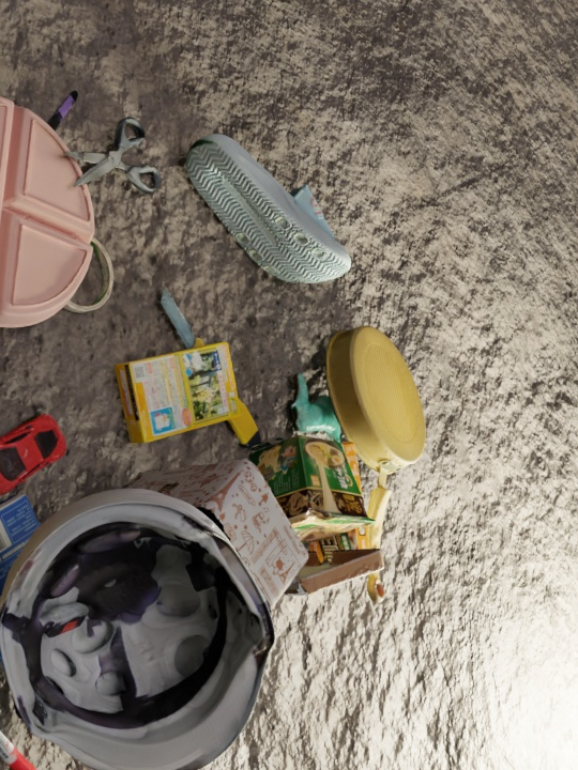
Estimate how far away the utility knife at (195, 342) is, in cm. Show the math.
Edges: (163, 289), (255, 444)
Actual size across the line of sight ≈ 20.7 cm
Size in the image = √((255 − 163)² + (444 − 289)²) = 180 px
Focal length ≈ 980 px
Depth = focal length × actual size ÷ size in the image = 980 × 20.7 ÷ 180 = 112.7 cm
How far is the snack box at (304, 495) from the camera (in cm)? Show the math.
Edges: (292, 436), (346, 533)
Actual size across the line of sight ≈ 12.9 cm
Size in the image = √((346 − 292)² + (533 − 436)²) = 111 px
Depth = focal length × actual size ÷ size in the image = 980 × 12.9 ÷ 111 = 113.9 cm
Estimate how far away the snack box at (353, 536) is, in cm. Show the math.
Edges: (353, 444), (317, 564)
Actual size across the line of sight ≈ 15.3 cm
Size in the image = √((353 − 317)² + (564 − 444)²) = 125 px
Depth = focal length × actual size ÷ size in the image = 980 × 15.3 ÷ 125 = 120.0 cm
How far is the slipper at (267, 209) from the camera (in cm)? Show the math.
Edges: (210, 134), (326, 281)
Actual size across the line of sight ≈ 22.5 cm
Size in the image = √((326 − 210)² + (281 − 134)²) = 187 px
Depth = focal length × actual size ÷ size in the image = 980 × 22.5 ÷ 187 = 117.9 cm
